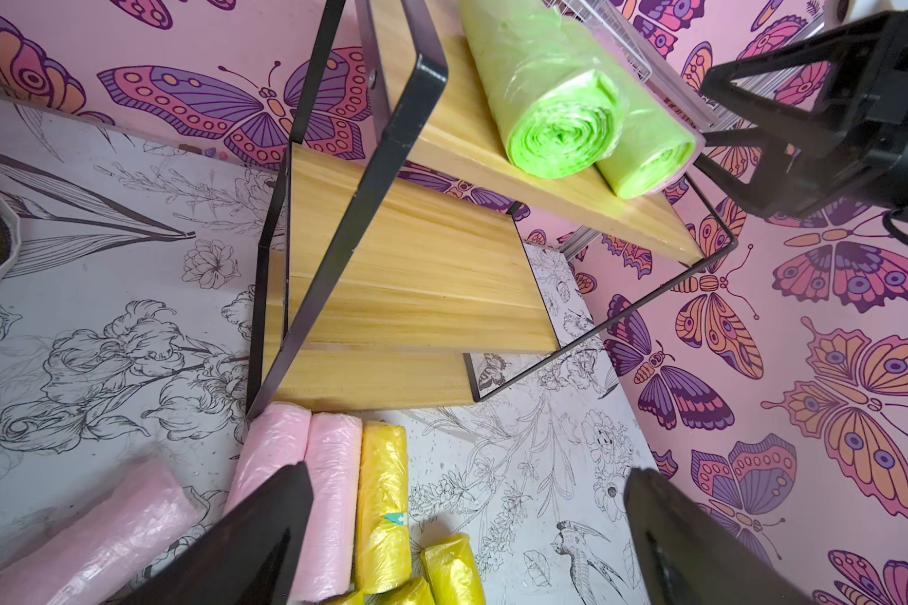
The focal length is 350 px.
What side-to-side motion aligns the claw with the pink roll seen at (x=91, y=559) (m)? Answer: left by 0.248
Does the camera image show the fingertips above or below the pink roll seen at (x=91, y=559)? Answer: above
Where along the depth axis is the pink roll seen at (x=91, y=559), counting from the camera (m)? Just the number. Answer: 0.226
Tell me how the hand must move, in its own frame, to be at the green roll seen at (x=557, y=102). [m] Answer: right by 0.037 / up by 0.088 / forward by 0.103
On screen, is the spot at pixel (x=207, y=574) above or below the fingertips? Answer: below
